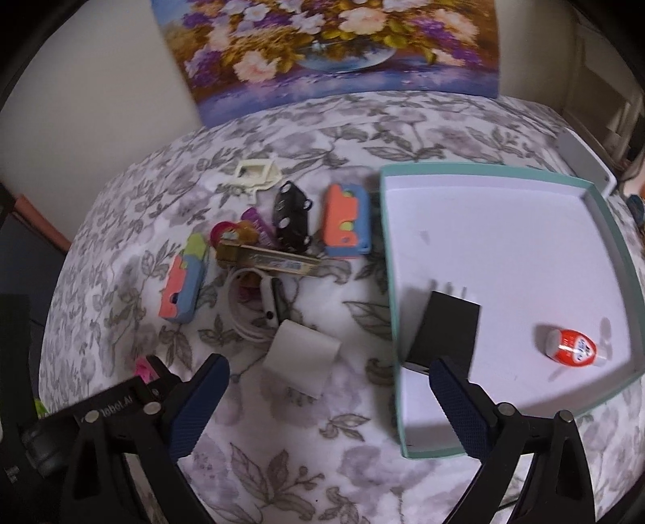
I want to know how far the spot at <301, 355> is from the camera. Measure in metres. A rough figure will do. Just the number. 0.15
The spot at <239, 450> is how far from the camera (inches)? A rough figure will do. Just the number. 6
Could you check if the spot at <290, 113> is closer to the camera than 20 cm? Nope
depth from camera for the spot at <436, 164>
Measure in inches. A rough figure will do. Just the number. 8
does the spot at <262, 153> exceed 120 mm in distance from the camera Yep
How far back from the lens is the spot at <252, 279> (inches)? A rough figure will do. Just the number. 7
